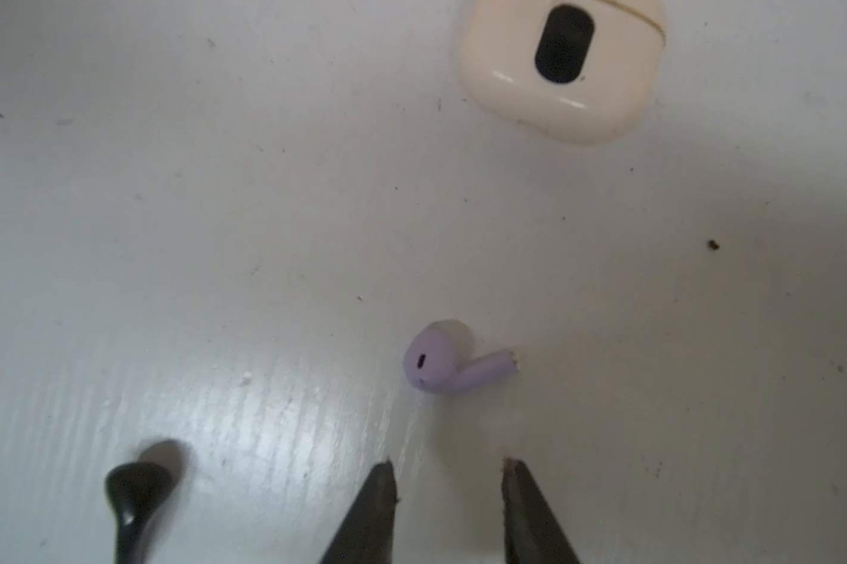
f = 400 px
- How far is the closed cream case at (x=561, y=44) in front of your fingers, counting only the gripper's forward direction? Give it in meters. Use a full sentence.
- Moving straight along its axis, the tool tip reaches the level of the closed cream case at (x=561, y=44) after 0.053m.
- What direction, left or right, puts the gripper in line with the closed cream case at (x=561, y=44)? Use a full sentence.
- With the gripper as reference, the closed cream case at (x=561, y=44) sits to the right.
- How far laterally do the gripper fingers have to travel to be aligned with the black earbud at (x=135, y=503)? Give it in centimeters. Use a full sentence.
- To line the gripper up with the black earbud at (x=135, y=503), it needs to move 8.1cm to the left.
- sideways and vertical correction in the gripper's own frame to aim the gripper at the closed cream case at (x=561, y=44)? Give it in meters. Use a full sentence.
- It's 0.029m to the right and 0.088m up in the gripper's frame.
